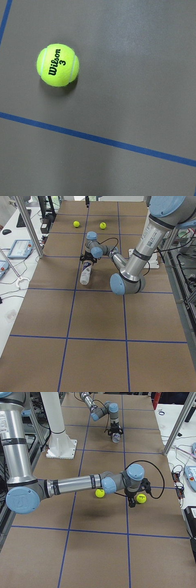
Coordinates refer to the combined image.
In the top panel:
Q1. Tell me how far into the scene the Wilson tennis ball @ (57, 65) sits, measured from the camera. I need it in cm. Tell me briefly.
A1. About 28.1 centimeters.

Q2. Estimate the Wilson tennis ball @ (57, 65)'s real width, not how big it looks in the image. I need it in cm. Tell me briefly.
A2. Close to 6.5 centimeters.

